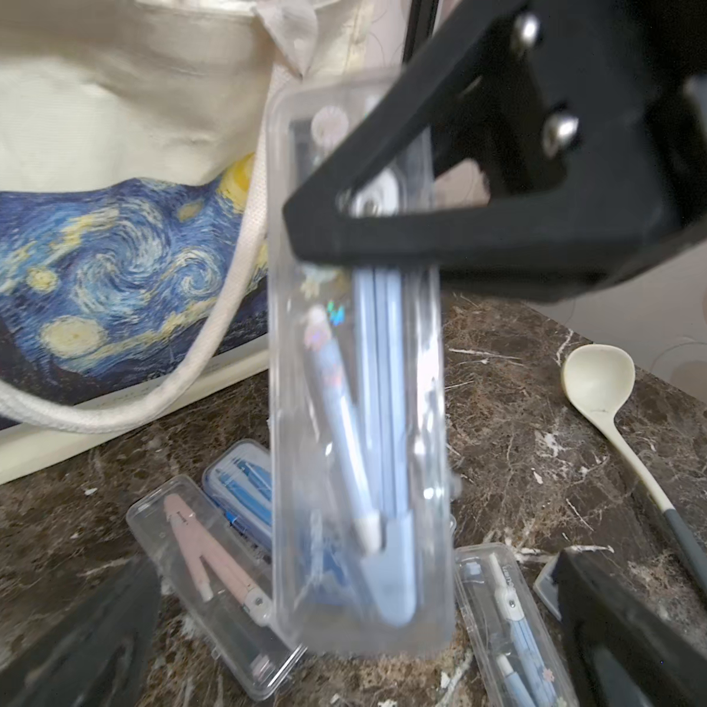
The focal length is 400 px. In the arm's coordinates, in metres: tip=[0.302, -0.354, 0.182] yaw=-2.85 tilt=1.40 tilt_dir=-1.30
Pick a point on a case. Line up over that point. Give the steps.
Case: at (363, 429)
Where the gripper would land: below the picture
Offset right in the picture ≈ -0.001 m
Offset up in the picture ≈ 0.022 m
Picture right, in the arm's axes = (cos(yaw), sin(yaw)) = (cos(-2.85), sin(-2.85)) = (-0.958, -0.287)
Picture up, in the arm's axes = (-sin(yaw), cos(yaw)) = (0.287, -0.958)
Move = offset right × picture right + offset up × picture up = -0.001 × (-0.958, -0.287) + 0.022 × (0.287, -0.958) = (0.007, -0.021) m
Goal = tip + move = (0.302, -0.354) + (0.007, -0.021) = (0.309, -0.375) m
Length of the move = √(0.007² + (-0.021)²) = 0.022 m
Lined up before moving (within 0.02 m)? 0.022 ≥ 0.02, so no
